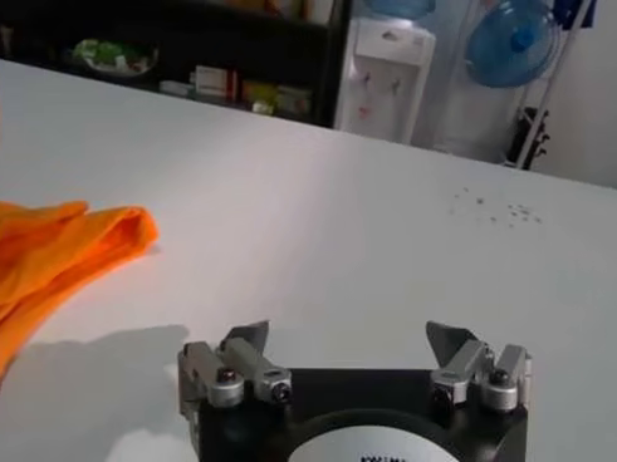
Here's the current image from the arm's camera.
### What is the distance between the camera and the spot at (274, 29)? Answer in a sentence.
Judging by eye, the spot at (274, 29) is 178.0 centimeters from the camera.

### Report the point-to-point distance between the spot at (259, 145) and the spot at (460, 276). Answer in a sentence.
Measured in 3D, the distance from the spot at (259, 145) to the spot at (460, 276) is 32.6 centimeters.

### Which one is more in the foreground, the spot at (74, 96) or the spot at (0, 388)? Answer in a sentence.
Of the spot at (74, 96) and the spot at (0, 388), the one in front from the camera's view is the spot at (0, 388).

### Is the spot at (259, 145) more in the foreground than the spot at (39, 364)? Write 1 for yes and 0 for no.
0

### Roughly how far is the spot at (39, 364) from the spot at (74, 96) in the actual scene? Answer in a sentence.
The estimated distance from the spot at (74, 96) to the spot at (39, 364) is 51.4 centimeters.

